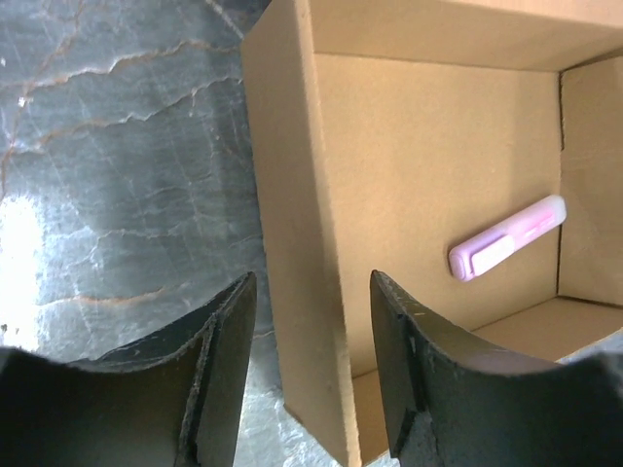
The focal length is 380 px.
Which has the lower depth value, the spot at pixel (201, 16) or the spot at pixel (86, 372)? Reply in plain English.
The spot at pixel (86, 372) is the nearer one.
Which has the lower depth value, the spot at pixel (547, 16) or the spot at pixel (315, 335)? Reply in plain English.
The spot at pixel (315, 335) is the nearer one.
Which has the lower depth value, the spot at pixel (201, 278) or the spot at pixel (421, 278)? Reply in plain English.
The spot at pixel (201, 278) is the nearer one.
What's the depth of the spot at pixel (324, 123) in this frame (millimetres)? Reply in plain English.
That's 196 mm.
